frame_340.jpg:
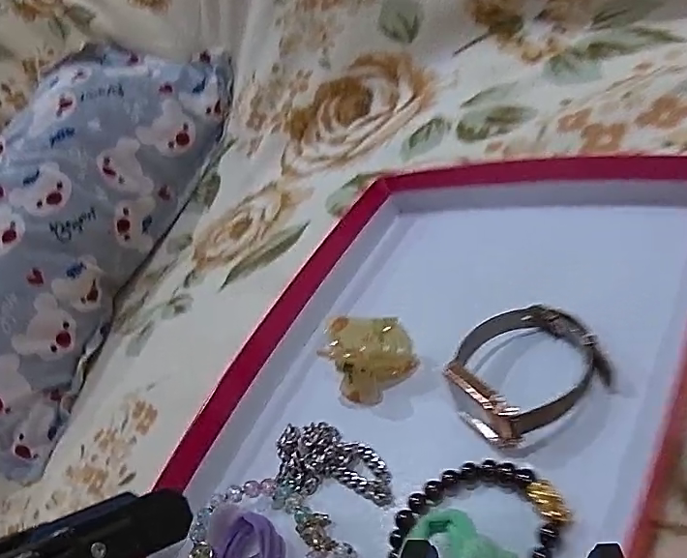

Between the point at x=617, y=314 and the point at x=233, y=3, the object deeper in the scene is the point at x=233, y=3.
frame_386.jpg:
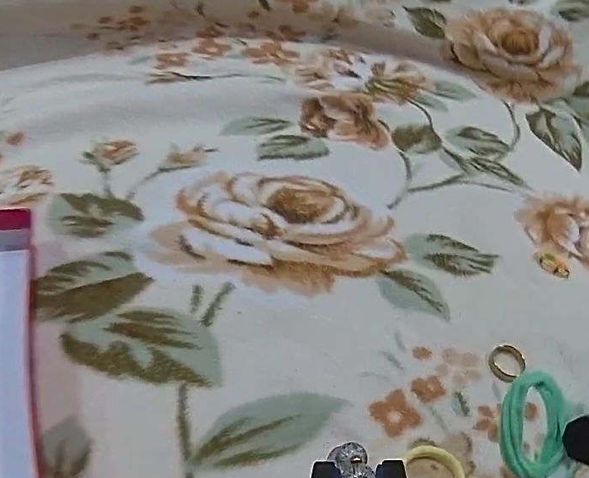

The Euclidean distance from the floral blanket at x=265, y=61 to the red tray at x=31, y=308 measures 327 millimeters.
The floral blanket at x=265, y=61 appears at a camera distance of 491 millimeters.
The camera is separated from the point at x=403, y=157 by 445 millimeters.
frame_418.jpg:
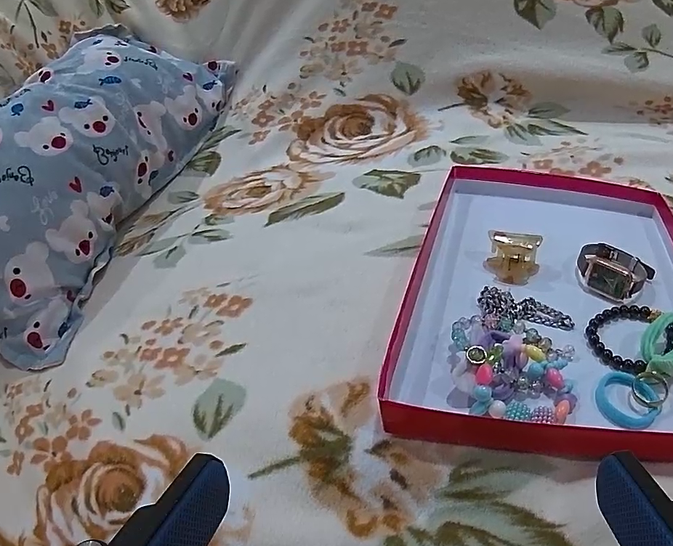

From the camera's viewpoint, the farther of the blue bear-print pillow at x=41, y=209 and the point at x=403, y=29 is the point at x=403, y=29.
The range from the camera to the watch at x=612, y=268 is 273 millimeters.
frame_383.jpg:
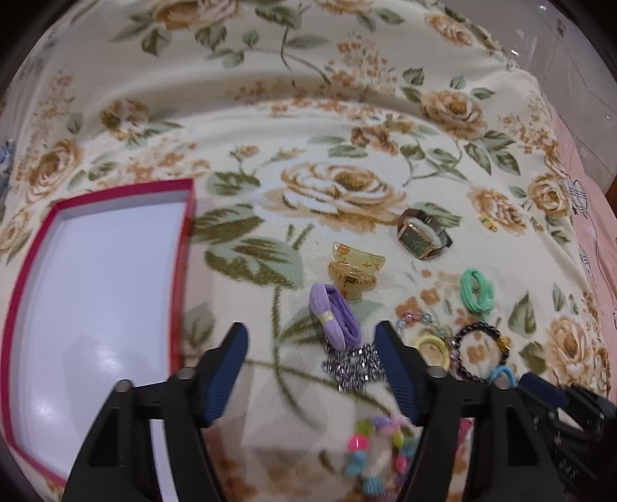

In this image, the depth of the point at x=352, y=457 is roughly 108 millimeters.
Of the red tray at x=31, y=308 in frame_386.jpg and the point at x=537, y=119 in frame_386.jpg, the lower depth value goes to the red tray at x=31, y=308 in frame_386.jpg.
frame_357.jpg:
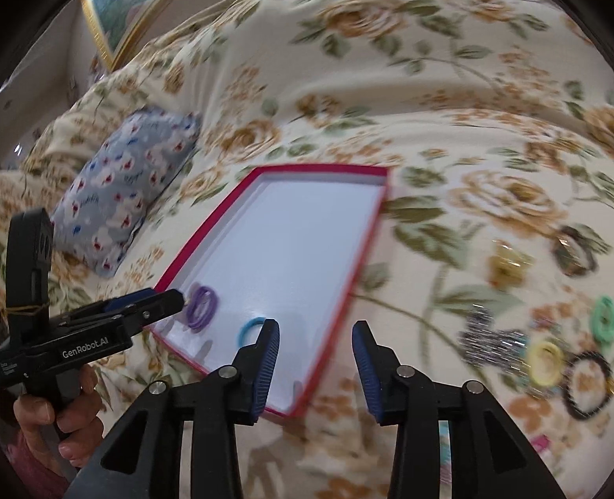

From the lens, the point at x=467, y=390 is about 59 millimeters away.
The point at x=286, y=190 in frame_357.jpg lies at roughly 350 millimeters from the camera.
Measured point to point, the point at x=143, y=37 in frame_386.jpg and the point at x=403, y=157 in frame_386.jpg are 270 millimeters apart.
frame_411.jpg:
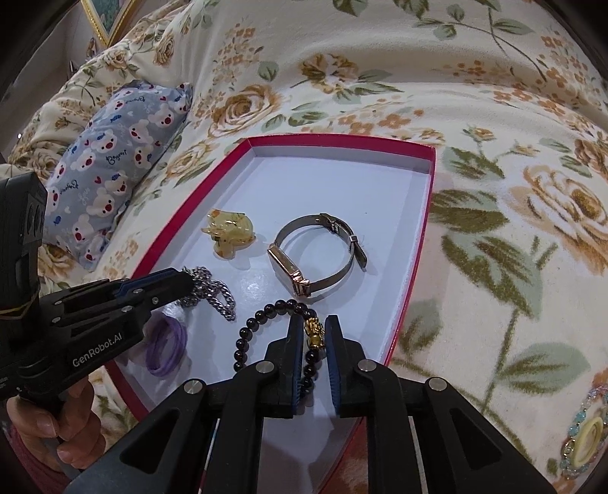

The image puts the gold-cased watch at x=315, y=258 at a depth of 165 millimeters.
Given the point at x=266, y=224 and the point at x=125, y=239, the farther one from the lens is the point at x=125, y=239.
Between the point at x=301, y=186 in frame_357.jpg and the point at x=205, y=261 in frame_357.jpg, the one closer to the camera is the point at x=205, y=261 in frame_357.jpg.
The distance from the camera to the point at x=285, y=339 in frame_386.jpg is 278 millimeters.
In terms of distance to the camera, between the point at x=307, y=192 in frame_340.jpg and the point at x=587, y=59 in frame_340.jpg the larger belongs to the point at x=307, y=192 in frame_340.jpg.
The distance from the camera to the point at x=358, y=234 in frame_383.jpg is 217 millimeters.
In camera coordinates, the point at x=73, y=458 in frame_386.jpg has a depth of 207 millimeters.
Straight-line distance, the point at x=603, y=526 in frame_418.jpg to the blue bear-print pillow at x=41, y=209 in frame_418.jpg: 554 millimeters.
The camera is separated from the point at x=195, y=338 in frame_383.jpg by 149 millimeters.
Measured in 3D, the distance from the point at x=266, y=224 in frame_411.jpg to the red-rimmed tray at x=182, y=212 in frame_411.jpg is 93 millimeters.
